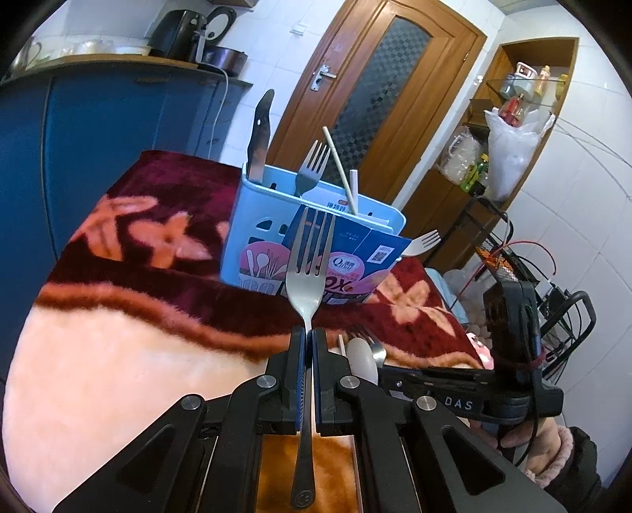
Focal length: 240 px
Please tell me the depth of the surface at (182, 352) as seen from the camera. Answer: Around 6.2 inches.
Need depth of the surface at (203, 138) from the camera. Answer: Around 39.9 inches.
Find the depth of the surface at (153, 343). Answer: Around 6.0 inches.
